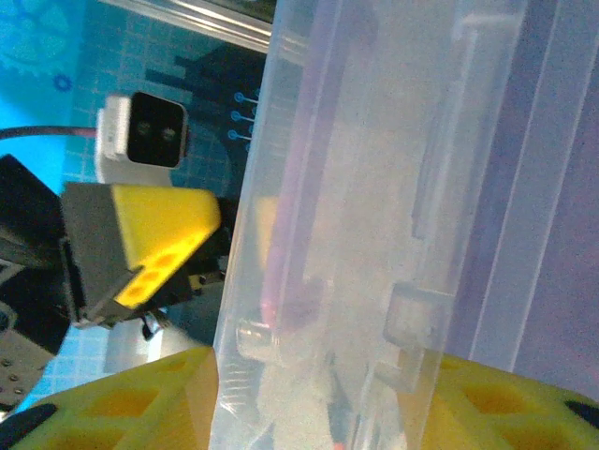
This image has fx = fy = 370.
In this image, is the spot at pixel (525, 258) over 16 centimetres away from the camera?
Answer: Yes
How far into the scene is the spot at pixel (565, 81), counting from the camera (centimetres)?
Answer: Roughly 22.7 centimetres from the viewpoint.
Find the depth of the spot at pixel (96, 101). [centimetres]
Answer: Its depth is about 63.4 centimetres.
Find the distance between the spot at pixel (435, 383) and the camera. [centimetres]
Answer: Its depth is about 7.0 centimetres.
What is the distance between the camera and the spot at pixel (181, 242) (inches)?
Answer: The camera is 5.6 inches from the spot at pixel (181, 242).
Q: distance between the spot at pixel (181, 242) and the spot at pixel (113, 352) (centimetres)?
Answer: approx 66.7 centimetres
